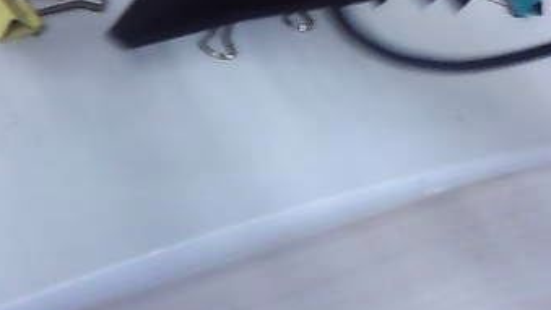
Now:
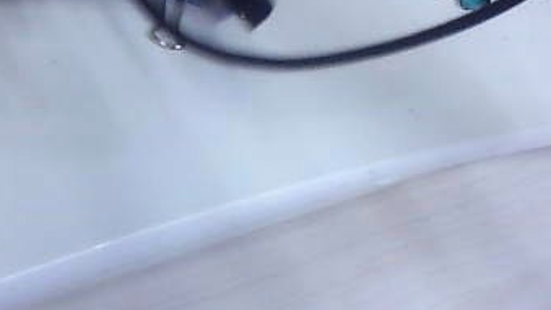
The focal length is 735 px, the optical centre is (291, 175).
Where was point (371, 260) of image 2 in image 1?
[419, 270]
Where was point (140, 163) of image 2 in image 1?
[193, 171]
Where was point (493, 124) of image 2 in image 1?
[544, 133]
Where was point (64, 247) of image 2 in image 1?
[120, 254]
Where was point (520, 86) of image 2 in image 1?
out of view
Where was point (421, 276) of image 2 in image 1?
[470, 287]
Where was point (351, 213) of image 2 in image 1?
[399, 222]
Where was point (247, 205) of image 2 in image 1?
[298, 214]
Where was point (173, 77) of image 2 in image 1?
[224, 86]
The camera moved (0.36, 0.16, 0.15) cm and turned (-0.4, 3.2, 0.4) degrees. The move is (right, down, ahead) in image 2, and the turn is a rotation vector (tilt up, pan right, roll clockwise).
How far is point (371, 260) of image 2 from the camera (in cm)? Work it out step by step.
In image 1: (419, 270)
Lens distortion: small
Without the rotation = (419, 270) rotated by (0.4, -3.2, -0.4) degrees = (378, 263)
Parallax in x = 378 - 371 = 7 px, too small to triangulate
Depth by eye ≈ 35.3 cm
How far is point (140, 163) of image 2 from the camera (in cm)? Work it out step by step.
In image 1: (193, 171)
Lens distortion: small
Without the rotation = (193, 171) rotated by (0.4, -3.2, -0.4) degrees = (151, 167)
Parallax in x = 151 - 140 = 11 px
Pixels from centre = 151 - 291 = -140 px
Depth = (focal length * move right - pixels from centre * move ahead) / parallax = (735 * 0.36 - (-140) * 0.15) / 11 = (264.6 - (-21)) / 11 = 285.6 / 11 = 26.0 cm
